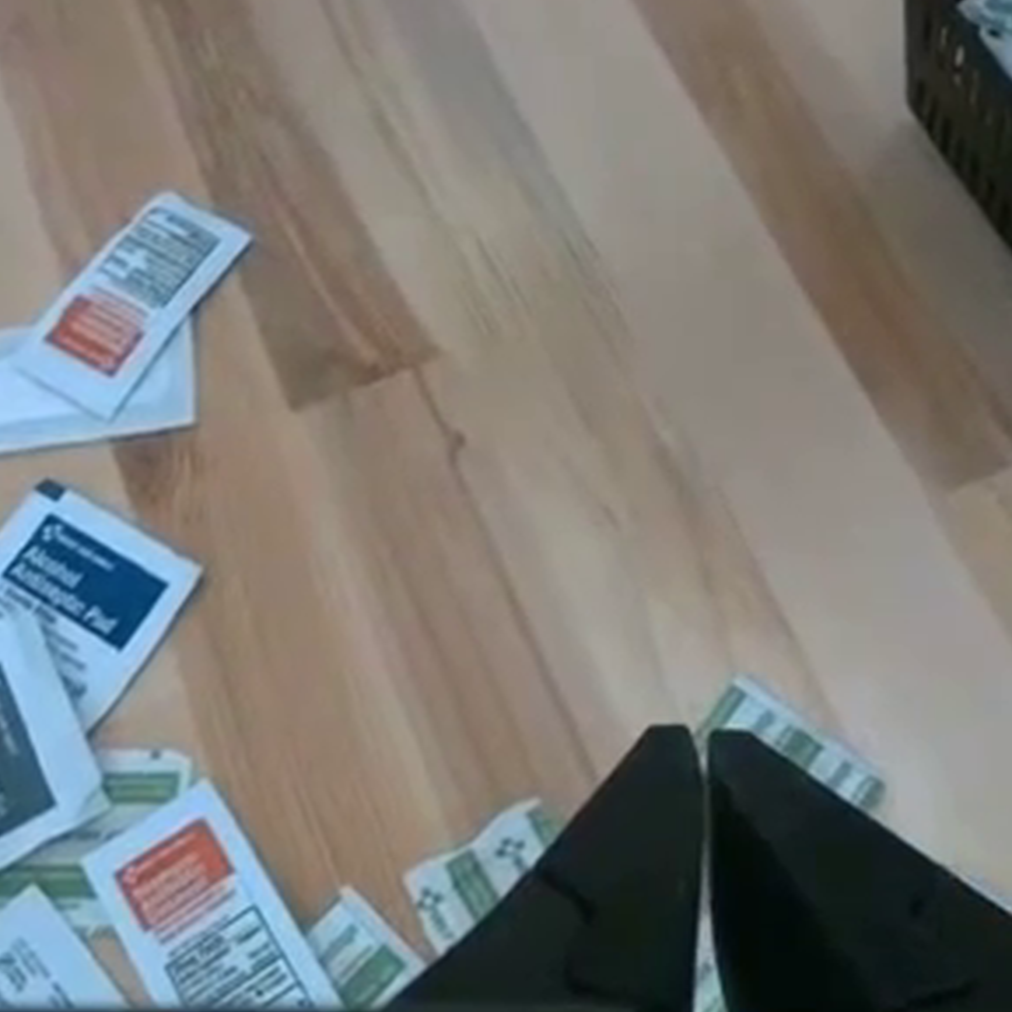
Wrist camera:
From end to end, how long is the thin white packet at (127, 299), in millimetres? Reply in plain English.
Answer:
Lengthwise, the thin white packet at (127, 299) comes in at around 63 millimetres.
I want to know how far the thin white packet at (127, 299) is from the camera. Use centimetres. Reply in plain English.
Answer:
Relative to the camera, the thin white packet at (127, 299) sits at a depth of 29 centimetres.
